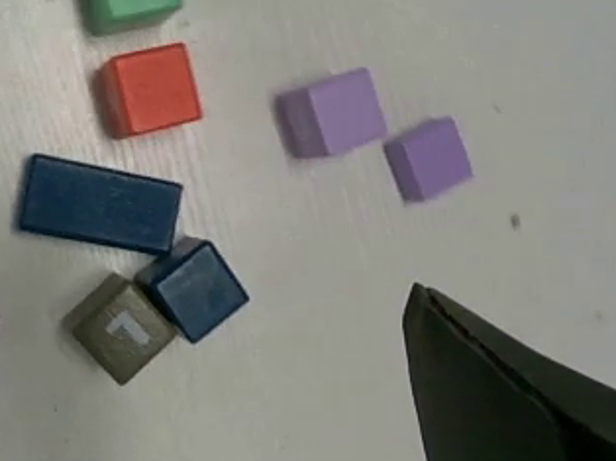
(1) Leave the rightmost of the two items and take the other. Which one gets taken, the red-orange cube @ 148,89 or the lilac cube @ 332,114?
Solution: the red-orange cube
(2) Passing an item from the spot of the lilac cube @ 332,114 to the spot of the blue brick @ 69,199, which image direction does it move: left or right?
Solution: left
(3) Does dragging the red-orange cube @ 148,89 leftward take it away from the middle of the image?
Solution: yes
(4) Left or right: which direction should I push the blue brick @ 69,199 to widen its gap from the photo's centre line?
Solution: left
